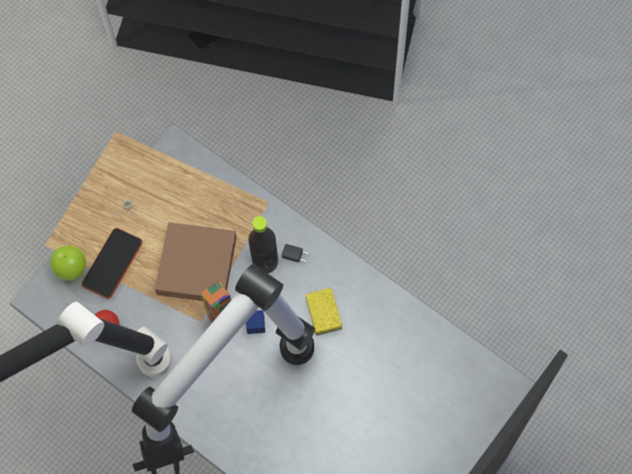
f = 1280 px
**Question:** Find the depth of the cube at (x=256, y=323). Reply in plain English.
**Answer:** The distance between the camera and the cube at (x=256, y=323) comes out to 2.81 m.

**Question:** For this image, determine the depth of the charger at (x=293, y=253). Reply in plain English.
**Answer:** The charger at (x=293, y=253) lies at roughly 2.90 m from the camera.

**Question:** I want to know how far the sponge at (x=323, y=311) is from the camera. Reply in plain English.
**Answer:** The sponge at (x=323, y=311) sits 2.84 m from the camera.

